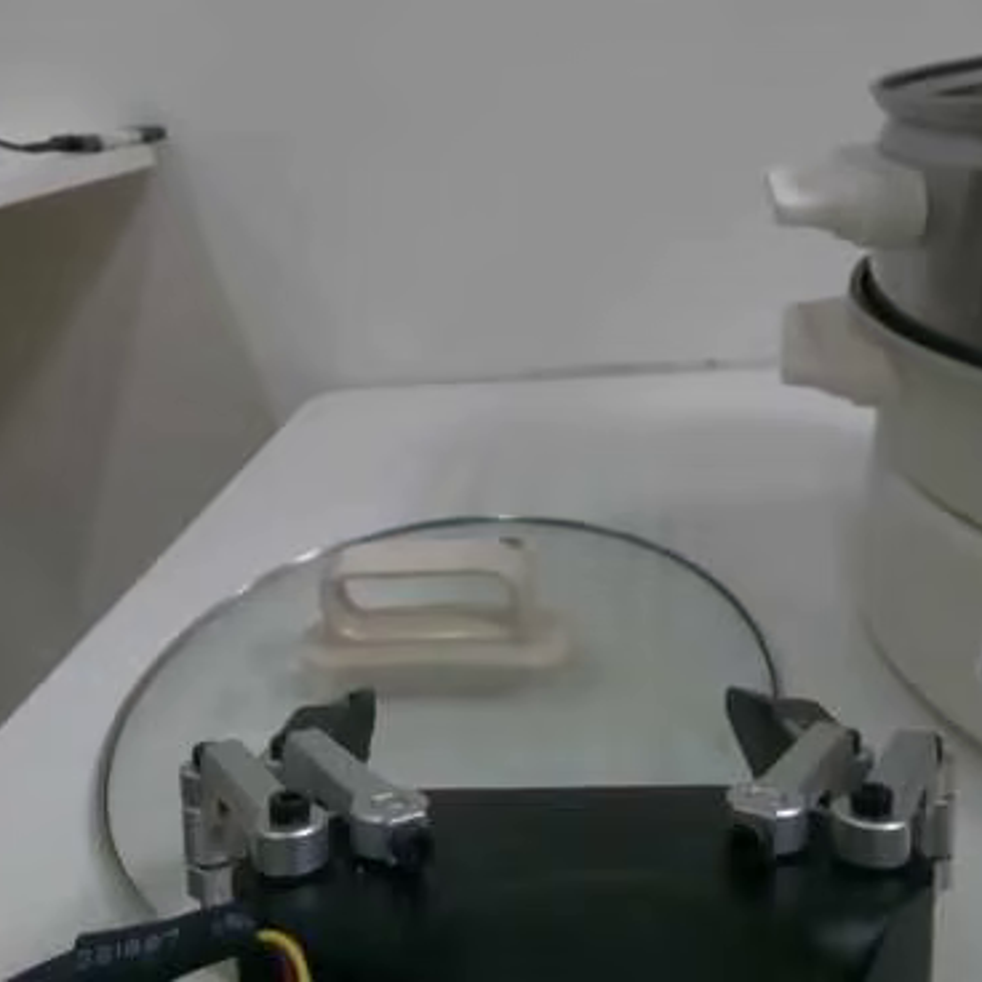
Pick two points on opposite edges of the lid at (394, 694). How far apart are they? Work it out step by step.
Actual size ~ 28.6 cm
Edges: (102, 762), (744, 613)
Size in pixels = sqrt((744 - 102)**2 + (762 - 613)**2) = 659 px
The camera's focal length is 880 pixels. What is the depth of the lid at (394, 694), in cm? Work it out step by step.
Depth = focal length * actual size / size in pixels = 880 * 28.6 / 659 = 38.2 cm
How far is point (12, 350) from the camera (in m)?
0.772
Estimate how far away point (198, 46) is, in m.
0.636
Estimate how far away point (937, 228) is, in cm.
26.6
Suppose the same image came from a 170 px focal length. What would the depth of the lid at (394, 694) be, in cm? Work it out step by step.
Depth = focal length * actual size / size in pixels = 170 * 28.6 / 659 = 7.4 cm
